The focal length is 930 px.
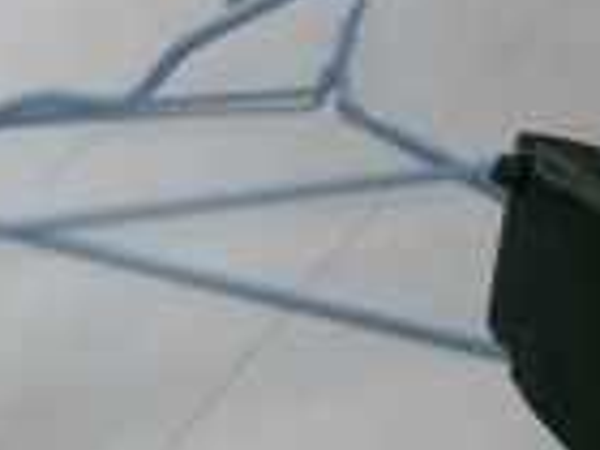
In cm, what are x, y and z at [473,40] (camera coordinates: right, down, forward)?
(7.3, -7.9, 42.2)

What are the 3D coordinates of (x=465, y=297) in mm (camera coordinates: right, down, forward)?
(54, 25, 324)

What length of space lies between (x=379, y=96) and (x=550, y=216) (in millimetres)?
287

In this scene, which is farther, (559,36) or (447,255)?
(559,36)

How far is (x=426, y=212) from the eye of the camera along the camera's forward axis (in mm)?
348

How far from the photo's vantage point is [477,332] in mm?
315

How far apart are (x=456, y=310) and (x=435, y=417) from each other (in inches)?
1.73

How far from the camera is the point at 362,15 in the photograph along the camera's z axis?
42.4cm

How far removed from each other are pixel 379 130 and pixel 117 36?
0.116 metres

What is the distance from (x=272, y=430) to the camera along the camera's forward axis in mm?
276

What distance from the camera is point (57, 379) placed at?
0.901 ft

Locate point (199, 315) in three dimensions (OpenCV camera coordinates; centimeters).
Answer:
(-3.3, 2.9, 30.0)

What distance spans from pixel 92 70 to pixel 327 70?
0.096m

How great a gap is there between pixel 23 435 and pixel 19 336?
3.5 centimetres

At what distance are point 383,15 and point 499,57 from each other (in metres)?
0.053

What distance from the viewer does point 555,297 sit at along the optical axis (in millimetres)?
105

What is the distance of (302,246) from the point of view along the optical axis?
32.8 cm

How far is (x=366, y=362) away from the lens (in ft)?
0.980

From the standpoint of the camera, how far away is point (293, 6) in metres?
0.422
